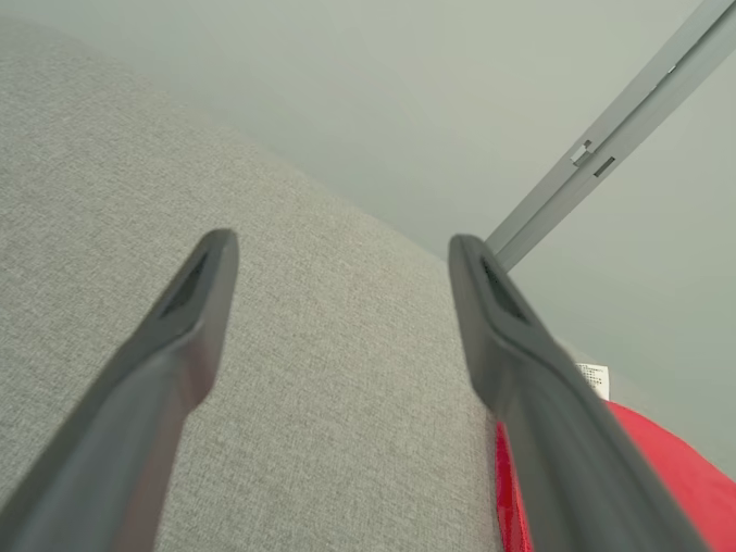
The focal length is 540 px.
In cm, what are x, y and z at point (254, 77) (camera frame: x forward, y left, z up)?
(68.8, 15.3, 27.0)

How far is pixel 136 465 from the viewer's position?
0.067 m

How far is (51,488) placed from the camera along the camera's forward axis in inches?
2.36

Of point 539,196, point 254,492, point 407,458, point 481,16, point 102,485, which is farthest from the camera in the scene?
point 539,196

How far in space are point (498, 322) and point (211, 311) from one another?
4.5cm

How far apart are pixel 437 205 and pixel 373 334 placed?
46.3 cm

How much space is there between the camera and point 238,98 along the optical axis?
70.5 cm

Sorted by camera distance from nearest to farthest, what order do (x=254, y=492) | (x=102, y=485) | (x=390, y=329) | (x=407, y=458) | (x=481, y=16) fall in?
1. (x=102, y=485)
2. (x=254, y=492)
3. (x=407, y=458)
4. (x=390, y=329)
5. (x=481, y=16)

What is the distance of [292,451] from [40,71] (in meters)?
0.320

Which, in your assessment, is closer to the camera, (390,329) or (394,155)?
(390,329)

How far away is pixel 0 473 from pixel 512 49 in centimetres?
68.1

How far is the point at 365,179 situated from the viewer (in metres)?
0.762

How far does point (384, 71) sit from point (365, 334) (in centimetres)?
45.8

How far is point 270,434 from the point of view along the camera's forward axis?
0.838ft

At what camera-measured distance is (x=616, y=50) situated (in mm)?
663

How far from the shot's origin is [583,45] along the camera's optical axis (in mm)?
661

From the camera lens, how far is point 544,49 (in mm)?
665

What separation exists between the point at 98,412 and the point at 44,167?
275 millimetres

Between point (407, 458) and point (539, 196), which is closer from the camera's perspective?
point (407, 458)

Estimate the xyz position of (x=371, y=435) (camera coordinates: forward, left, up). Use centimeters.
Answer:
(29.0, -0.1, -8.3)

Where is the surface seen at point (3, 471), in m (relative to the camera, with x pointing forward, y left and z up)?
(0.183, 0.129, -0.070)

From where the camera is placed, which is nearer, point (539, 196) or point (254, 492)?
point (254, 492)

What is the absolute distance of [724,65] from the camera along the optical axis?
0.670m
